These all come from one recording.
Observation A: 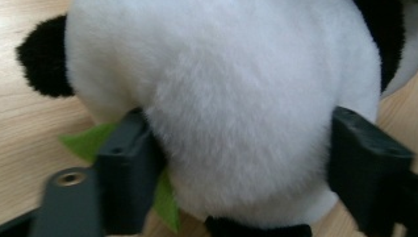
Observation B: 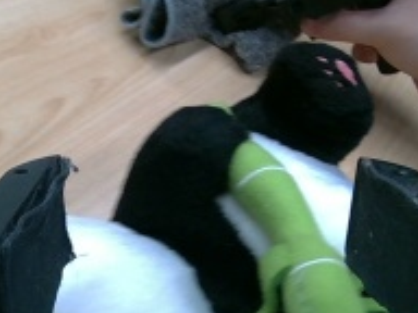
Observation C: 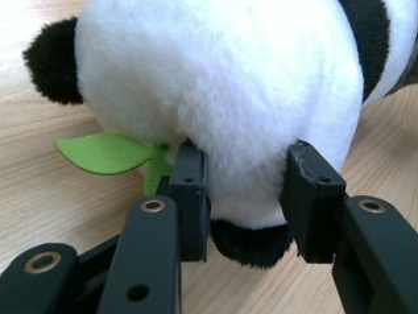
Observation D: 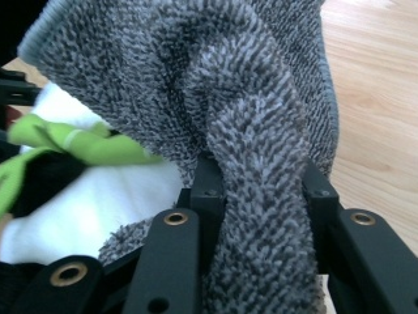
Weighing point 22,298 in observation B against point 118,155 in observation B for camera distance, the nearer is point 22,298 in observation B.
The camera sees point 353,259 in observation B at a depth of 104 mm.
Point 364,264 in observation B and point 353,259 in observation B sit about 5 mm from each other.
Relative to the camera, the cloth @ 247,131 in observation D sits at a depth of 78 mm.
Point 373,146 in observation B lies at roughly 378 mm from the camera.
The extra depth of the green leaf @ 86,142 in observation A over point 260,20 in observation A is 23 mm.
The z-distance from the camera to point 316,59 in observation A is 93 mm.
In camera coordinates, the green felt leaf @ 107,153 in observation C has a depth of 106 mm.
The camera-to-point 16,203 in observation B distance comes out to 76 mm.
